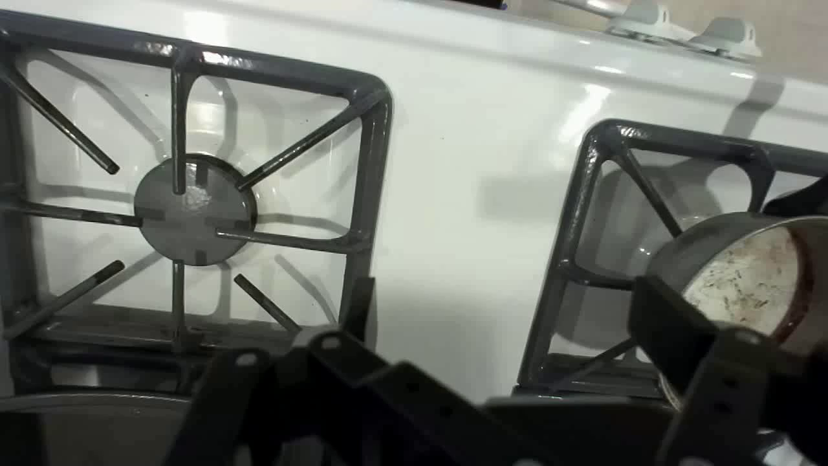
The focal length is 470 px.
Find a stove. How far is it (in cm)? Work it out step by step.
Position in the image: (194, 157)
Endpoints: (194, 383), (195, 43)
Apparent size = sqrt((195 - 194)^2 + (383 - 43)^2) = 340 px
Physical size ≈ 25.9 cm
Depth = focal length * physical size / apparent size = 470 * 25.9 / 340 = 35.8 cm
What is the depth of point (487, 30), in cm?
32.0
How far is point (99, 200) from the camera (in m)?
0.36
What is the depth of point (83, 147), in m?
0.30
